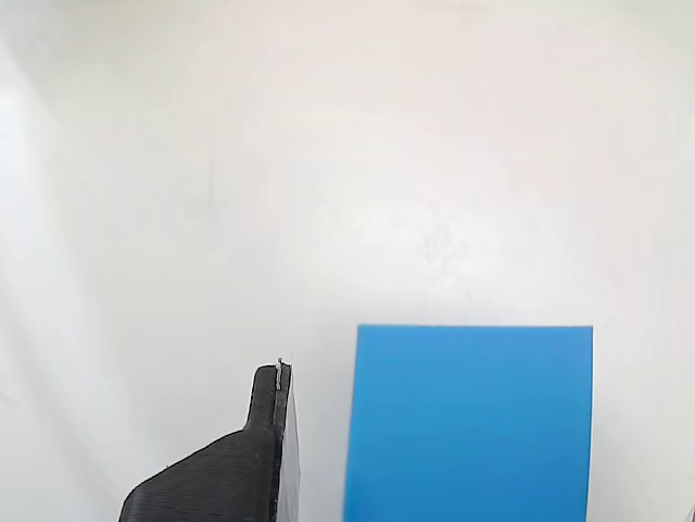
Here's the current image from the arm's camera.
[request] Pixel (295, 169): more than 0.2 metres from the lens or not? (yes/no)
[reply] Yes.
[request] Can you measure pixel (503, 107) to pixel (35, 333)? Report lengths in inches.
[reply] approx 6.9 inches
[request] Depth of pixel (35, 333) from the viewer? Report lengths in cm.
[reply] Estimated at 23.3 centimetres.
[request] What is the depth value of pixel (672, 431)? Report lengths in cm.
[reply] Close to 19.4 centimetres.
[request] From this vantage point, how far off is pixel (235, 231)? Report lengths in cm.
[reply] Estimated at 23.6 centimetres.
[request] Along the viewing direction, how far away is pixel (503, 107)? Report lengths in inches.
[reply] That's 9.4 inches.
